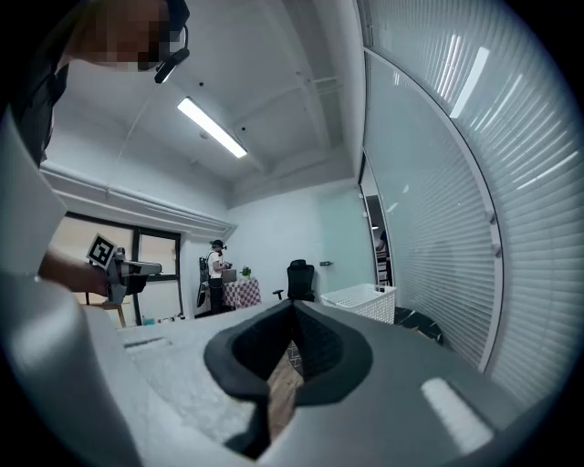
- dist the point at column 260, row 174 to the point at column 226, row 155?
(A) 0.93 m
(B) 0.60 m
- A
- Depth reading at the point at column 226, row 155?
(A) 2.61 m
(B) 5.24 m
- A
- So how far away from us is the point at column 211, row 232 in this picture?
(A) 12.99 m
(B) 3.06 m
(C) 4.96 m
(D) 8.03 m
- B
